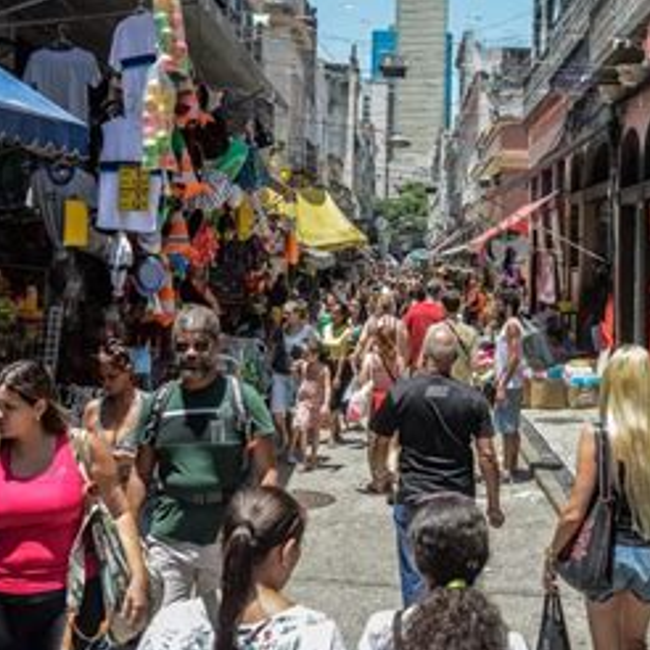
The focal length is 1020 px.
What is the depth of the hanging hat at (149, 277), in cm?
757.0
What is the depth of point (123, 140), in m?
6.629
